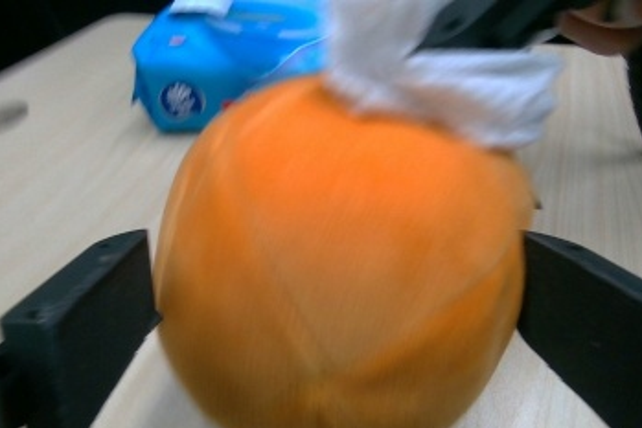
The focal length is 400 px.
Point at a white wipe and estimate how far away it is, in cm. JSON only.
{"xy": [471, 90], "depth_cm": 8.9}
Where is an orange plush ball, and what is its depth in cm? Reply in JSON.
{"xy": [339, 270], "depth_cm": 8.3}
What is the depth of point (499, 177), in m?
0.097
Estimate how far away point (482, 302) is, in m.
0.090
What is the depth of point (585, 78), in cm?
32.3
